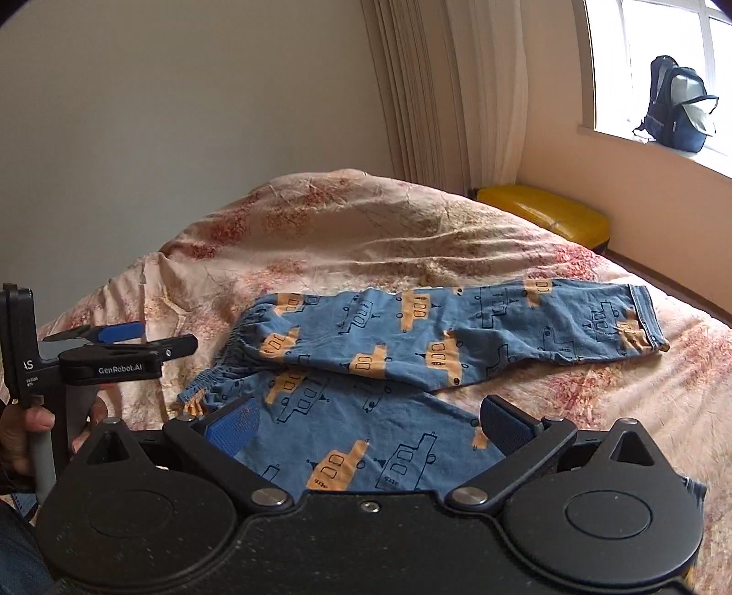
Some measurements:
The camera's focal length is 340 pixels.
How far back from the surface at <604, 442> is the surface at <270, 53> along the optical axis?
About 1.4m.

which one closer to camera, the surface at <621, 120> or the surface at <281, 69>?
The closer one is the surface at <621, 120>.

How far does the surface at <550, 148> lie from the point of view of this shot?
About 1.4m.

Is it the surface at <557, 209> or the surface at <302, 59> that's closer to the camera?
Looks like the surface at <557, 209>.

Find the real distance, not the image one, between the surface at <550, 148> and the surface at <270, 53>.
About 1.6m.

